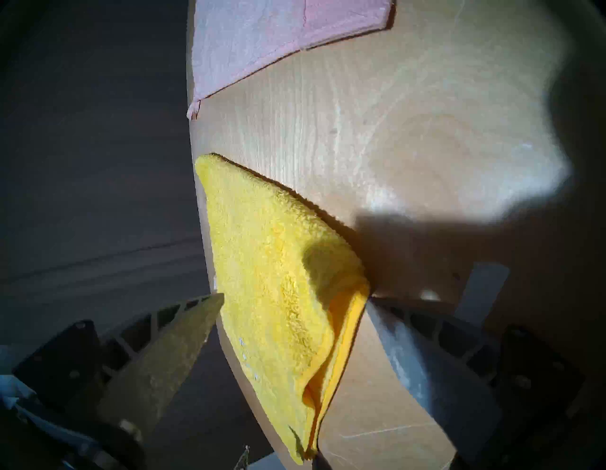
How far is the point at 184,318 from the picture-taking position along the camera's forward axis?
80mm

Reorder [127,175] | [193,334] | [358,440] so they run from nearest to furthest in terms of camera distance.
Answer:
[193,334] → [358,440] → [127,175]

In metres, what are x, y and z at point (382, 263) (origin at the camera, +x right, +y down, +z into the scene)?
(0.038, 0.014, 0.103)

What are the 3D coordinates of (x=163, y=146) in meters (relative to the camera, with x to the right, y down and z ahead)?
(-0.529, -0.336, 0.839)

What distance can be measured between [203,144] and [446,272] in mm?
353

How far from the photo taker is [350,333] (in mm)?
125

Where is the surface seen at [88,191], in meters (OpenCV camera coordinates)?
(-0.793, -0.157, 0.742)

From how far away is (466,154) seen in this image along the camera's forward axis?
2.57 inches

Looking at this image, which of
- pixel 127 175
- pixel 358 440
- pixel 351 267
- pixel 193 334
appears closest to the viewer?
pixel 193 334

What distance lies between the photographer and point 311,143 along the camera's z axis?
12.7 centimetres

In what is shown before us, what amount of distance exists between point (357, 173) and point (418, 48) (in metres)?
0.054

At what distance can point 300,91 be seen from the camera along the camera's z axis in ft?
0.411

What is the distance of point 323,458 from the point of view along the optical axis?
21.0cm

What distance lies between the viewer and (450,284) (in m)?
0.078

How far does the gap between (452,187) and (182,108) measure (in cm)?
101.7

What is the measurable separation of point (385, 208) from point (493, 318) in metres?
0.056

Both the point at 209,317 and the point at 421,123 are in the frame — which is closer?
the point at 421,123

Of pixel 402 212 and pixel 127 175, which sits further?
pixel 127 175

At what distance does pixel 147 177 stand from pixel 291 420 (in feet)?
3.132

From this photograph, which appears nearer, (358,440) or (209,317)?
(209,317)

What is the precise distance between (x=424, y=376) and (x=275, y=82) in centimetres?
17.5

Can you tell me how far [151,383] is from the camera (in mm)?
61

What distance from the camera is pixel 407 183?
8.5 centimetres
